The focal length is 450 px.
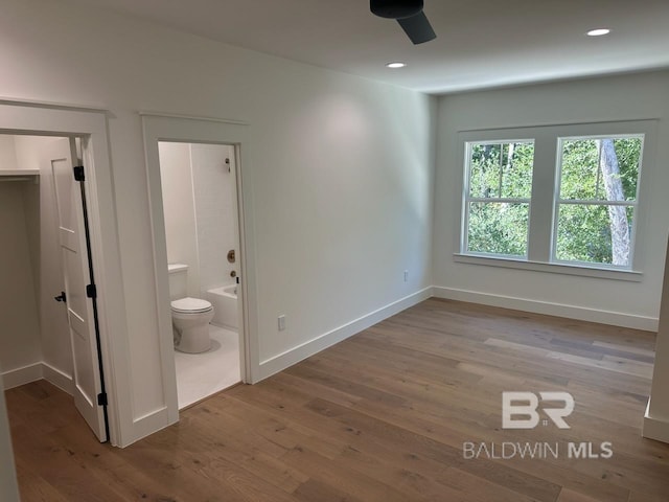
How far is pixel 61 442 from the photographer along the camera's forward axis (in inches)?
113

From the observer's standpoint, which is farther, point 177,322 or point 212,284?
point 212,284

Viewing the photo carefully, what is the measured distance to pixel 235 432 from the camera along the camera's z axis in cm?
299

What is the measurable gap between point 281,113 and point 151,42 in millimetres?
1166

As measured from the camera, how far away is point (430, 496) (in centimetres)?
237

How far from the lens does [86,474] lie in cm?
257

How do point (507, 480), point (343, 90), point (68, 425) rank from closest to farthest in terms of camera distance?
point (507, 480) < point (68, 425) < point (343, 90)

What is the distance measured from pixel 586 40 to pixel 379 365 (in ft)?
9.92

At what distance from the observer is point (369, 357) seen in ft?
13.8

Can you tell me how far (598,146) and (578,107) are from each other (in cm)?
49

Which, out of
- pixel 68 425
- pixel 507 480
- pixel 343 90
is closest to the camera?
pixel 507 480

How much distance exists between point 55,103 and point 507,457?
3.22m

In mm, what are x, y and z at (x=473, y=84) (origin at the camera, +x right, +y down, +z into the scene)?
(1531, -1843, 4953)

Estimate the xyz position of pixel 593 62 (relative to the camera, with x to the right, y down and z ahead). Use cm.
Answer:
(229, -167, 397)

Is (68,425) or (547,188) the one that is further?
(547,188)

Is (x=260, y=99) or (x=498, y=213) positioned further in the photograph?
(x=498, y=213)

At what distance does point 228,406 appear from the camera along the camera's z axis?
3.33 m

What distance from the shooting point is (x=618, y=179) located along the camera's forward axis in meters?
4.82

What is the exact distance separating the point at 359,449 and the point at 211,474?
2.91ft

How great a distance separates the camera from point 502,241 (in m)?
5.68

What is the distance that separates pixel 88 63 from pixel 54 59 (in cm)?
17

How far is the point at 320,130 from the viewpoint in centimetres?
406

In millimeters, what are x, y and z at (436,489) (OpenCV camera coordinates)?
(550, 1290, 2420)
